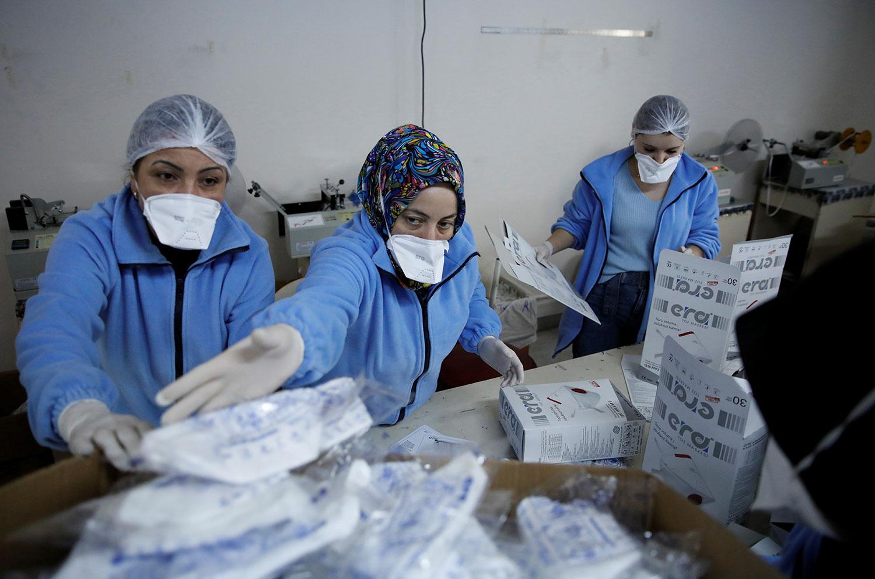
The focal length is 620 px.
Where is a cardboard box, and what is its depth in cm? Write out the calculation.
Location: (706, 435)
Endpoints: (669, 337), (732, 521)
Apparent span = sqrt((732 - 669)^2 + (521 - 337)^2) = 194 px
Real span ≈ 25.9 cm
Depth = focal length * real span / apparent span = 620 * 25.9 / 194 = 82.8 cm
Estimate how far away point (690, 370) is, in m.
0.829
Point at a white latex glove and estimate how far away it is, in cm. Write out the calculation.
Location: (235, 374)
Endpoints: (162, 414), (302, 339)
Apparent span = sqrt((302 - 162)^2 + (414 - 339)^2) = 159 px
Real span ≈ 16.4 cm
Depth = focal length * real span / apparent span = 620 * 16.4 / 159 = 63.9 cm
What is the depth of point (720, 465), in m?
0.811
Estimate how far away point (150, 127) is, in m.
0.941
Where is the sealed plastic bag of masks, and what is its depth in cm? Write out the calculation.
Location: (268, 433)
Endpoints: (136, 465), (402, 399)
Apparent span = sqrt((402 - 136)^2 + (465 - 399)^2) = 274 px
Real span ≈ 24.6 cm
Depth = focal length * real span / apparent span = 620 * 24.6 / 274 = 55.7 cm
